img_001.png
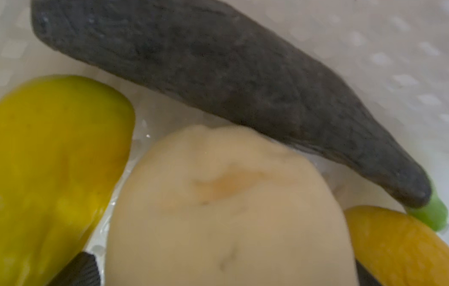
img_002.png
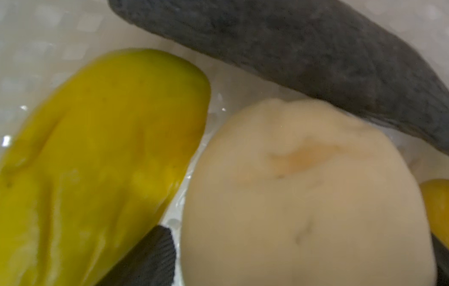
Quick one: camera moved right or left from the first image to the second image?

left

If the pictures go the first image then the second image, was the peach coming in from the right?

no

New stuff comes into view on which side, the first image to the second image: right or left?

left

